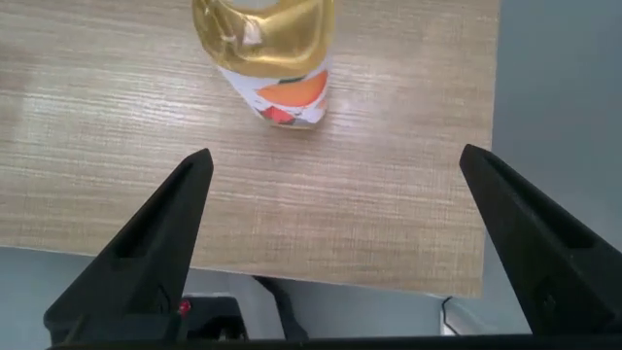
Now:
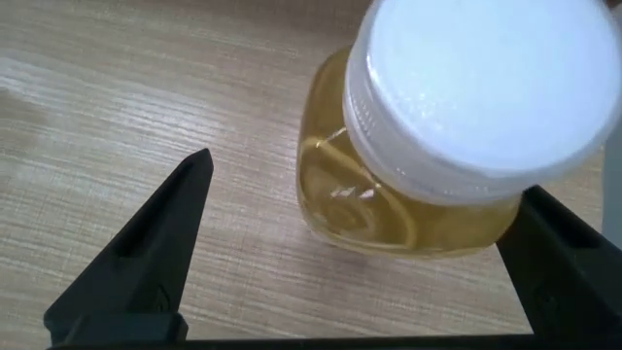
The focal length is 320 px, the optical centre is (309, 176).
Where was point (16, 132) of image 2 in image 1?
[13, 75]
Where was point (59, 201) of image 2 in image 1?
[61, 123]
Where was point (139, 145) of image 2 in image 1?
[113, 71]
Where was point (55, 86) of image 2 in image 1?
[34, 32]
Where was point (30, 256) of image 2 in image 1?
[49, 166]
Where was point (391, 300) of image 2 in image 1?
[323, 160]
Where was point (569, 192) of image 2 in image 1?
[462, 59]
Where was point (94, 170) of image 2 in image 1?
[82, 96]
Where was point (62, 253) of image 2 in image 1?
[72, 160]
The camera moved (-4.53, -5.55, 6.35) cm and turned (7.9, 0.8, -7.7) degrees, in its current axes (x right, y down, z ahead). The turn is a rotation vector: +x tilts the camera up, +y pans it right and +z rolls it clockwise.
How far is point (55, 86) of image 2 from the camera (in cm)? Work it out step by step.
Same point in image 1: (34, 32)
Lens distortion: small
Without the rotation = (34, 32) rotated by (-7.9, -0.8, 7.7) degrees = (60, 47)
Disparity in y = 47 - 86 = -39 px
Pixels from centre = 47 - 176 = -129 px
Depth = (focal length * move down - pixels from centre * move ahead) / disparity = (320 * (-5.55) - (-129) * 6.35) / (-39) = (-1776 - (-819.15)) / (-39) = -956.85 / (-39) = 24.5 cm
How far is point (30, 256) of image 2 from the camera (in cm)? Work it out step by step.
Same point in image 1: (49, 166)
Lens distortion: small
Without the rotation = (49, 166) rotated by (-7.9, -0.8, 7.7) degrees = (43, 175)
Disparity in y = 175 - 256 = -81 px
Pixels from centre = 175 - 176 = -1 px
Depth = (focal length * move down - pixels from centre * move ahead) / disparity = (320 * (-5.55) - (-1) * 6.35) / (-81) = (-1776 - (-6.35)) / (-81) = -1769.65 / (-81) = 21.8 cm
